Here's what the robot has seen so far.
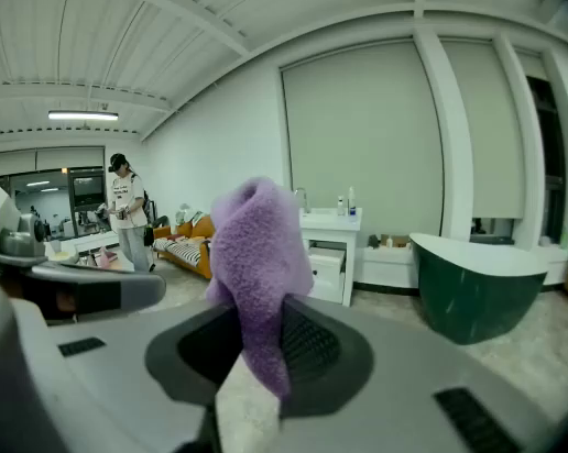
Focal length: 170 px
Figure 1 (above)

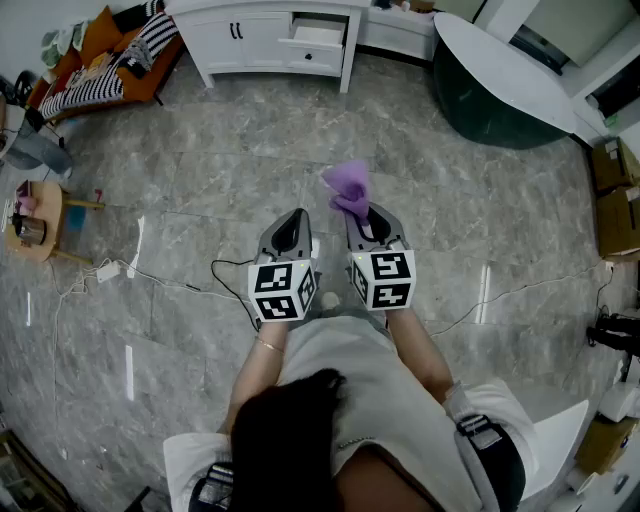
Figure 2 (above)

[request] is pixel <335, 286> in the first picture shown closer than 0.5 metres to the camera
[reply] Nope
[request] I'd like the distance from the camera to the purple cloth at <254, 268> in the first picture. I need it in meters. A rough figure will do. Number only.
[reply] 0.1
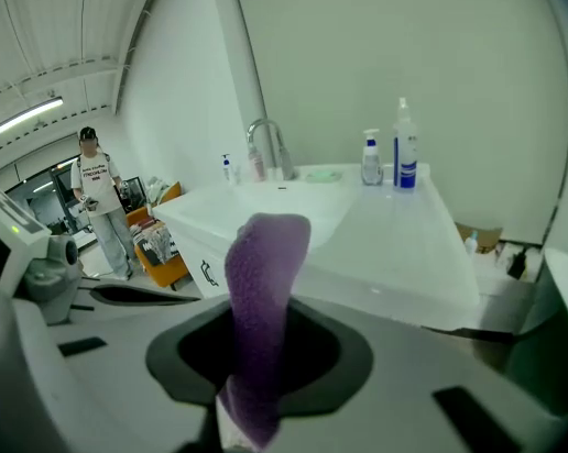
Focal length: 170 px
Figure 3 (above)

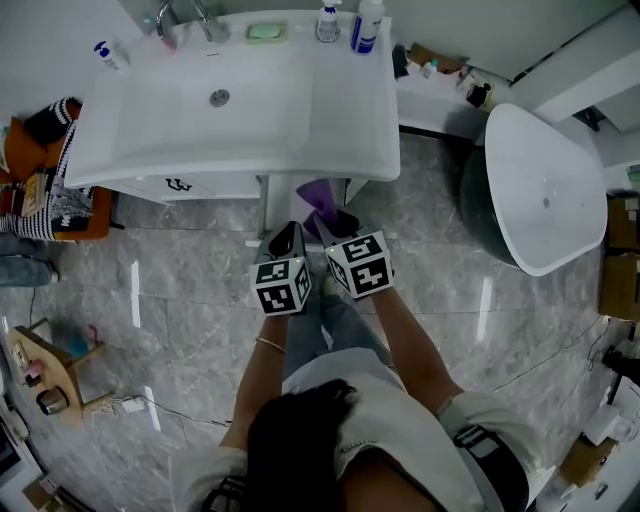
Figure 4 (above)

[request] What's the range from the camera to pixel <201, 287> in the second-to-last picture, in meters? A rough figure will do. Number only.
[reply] 0.9
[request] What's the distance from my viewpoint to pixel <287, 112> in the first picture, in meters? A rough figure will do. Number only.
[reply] 1.7
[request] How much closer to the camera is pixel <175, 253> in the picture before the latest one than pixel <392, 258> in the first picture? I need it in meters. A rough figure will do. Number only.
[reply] 0.3
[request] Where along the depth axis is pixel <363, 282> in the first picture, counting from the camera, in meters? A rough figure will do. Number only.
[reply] 1.6
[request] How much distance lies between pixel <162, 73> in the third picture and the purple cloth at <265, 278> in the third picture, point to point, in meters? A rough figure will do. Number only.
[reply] 1.8
